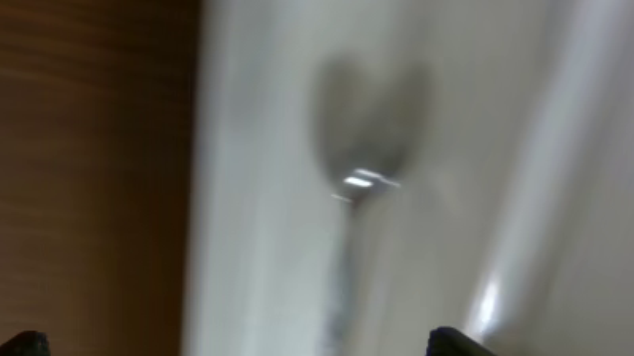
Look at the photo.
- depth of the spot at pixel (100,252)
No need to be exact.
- Somewhere near 19 centimetres.
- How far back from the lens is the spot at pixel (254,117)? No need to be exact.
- That's 18 centimetres.
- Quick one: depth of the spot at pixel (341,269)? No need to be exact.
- 21 centimetres from the camera.
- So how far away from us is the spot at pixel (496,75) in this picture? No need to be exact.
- Maybe 16 centimetres.
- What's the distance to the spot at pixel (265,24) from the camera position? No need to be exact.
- The spot at pixel (265,24) sits about 17 centimetres away.
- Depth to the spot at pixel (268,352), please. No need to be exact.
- Roughly 22 centimetres.
